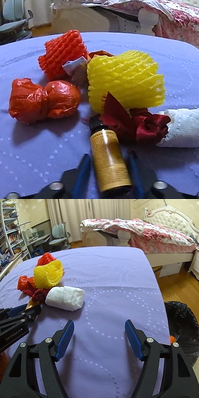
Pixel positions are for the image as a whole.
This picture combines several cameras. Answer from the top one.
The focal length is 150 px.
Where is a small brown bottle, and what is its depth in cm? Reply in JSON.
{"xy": [110, 161], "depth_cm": 10.5}
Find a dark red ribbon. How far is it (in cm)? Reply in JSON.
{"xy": [138, 124], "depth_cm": 10.8}
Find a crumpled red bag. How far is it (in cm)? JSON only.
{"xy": [40, 100], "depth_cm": 13.5}
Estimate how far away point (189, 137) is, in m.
0.114
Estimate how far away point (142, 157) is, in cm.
13.0
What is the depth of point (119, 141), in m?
0.138
